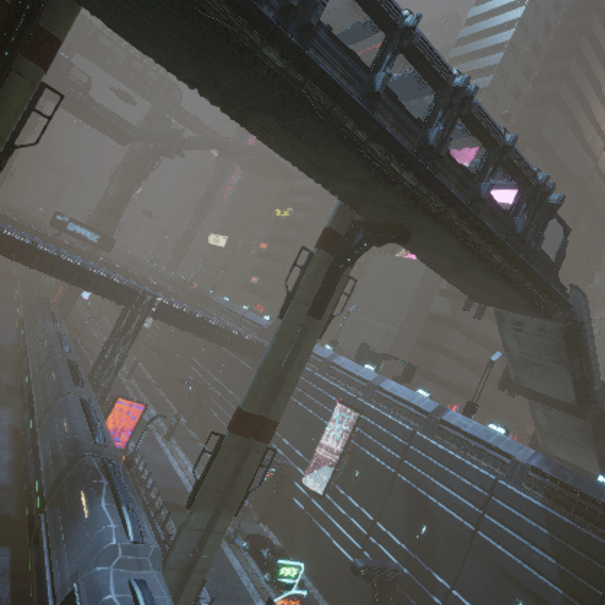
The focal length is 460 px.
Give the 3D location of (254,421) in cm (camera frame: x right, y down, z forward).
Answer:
(-211, 528, 2074)

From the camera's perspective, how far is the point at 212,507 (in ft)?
67.3

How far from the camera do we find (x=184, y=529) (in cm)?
2021

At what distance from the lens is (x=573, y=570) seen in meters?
20.4

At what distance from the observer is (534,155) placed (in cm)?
5139

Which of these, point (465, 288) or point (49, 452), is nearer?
point (465, 288)

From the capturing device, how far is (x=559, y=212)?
61527mm

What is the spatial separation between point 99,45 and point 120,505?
8224 centimetres

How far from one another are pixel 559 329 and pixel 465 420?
795 centimetres

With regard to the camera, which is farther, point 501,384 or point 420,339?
point 420,339

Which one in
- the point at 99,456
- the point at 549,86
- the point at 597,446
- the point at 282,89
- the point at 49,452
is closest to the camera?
the point at 282,89

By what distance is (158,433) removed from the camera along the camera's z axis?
44848mm

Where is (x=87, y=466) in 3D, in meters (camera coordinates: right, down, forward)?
(-10.19, 7.80, 22.56)

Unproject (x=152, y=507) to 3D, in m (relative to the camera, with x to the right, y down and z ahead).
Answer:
(-9.03, 12.40, 28.68)

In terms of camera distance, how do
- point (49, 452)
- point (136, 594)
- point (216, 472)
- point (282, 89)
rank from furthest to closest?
point (49, 452)
point (216, 472)
point (136, 594)
point (282, 89)

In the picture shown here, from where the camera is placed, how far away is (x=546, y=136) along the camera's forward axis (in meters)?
49.7

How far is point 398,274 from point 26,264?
3598cm

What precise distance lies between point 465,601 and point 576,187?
173 feet

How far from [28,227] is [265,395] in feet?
168

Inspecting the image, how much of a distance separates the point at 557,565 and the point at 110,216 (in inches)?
2773

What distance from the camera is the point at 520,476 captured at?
23.8m

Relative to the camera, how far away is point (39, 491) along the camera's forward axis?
23.5 meters

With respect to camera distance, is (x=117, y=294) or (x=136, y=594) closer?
(x=136, y=594)
